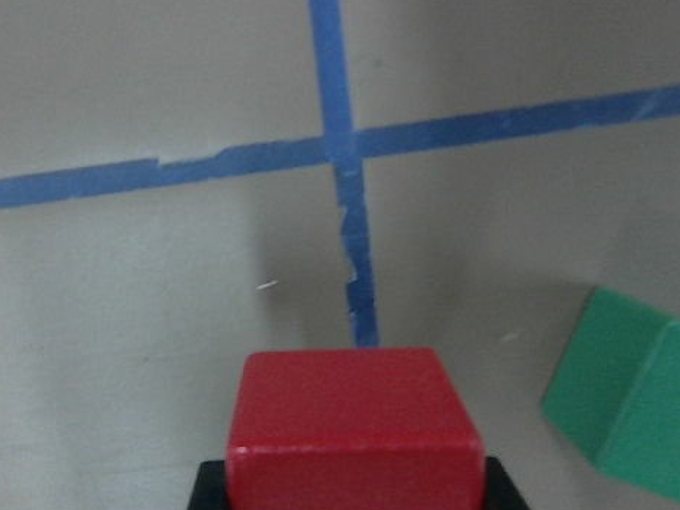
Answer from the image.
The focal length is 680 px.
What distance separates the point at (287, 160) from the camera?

23.0 centimeters

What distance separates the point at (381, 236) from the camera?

23.7 centimeters

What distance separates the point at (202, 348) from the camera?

23.9 centimeters

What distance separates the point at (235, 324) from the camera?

23.9 centimeters

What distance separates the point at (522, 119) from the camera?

23.4 centimeters

